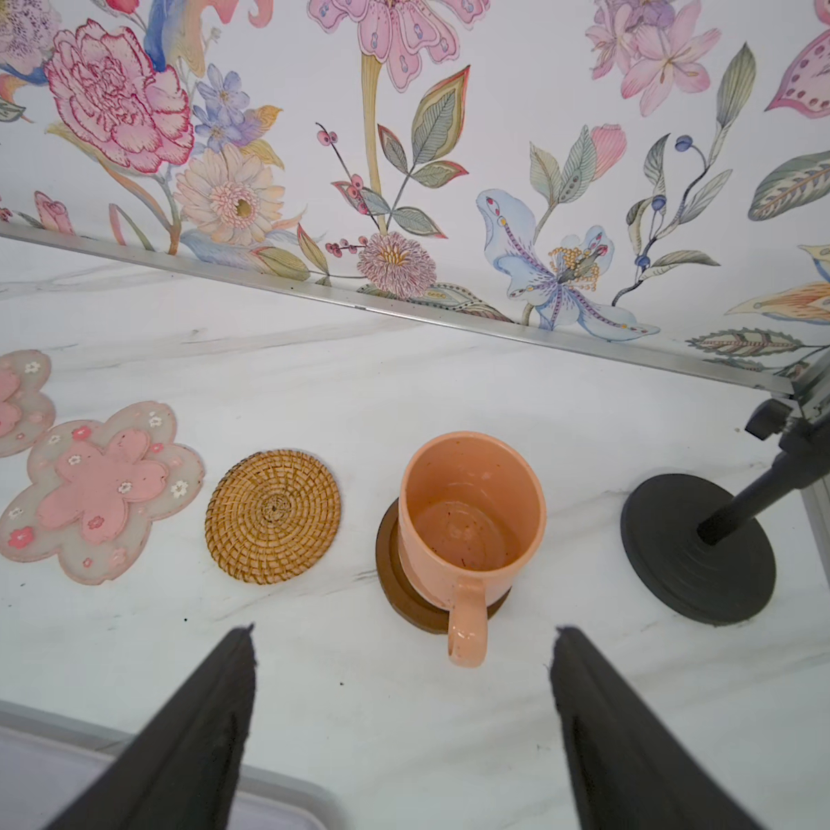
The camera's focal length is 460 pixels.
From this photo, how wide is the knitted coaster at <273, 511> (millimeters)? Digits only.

108

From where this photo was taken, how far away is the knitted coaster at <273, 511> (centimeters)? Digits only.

38.0

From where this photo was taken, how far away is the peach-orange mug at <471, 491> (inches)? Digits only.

13.9

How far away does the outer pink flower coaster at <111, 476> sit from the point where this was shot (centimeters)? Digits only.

39.7

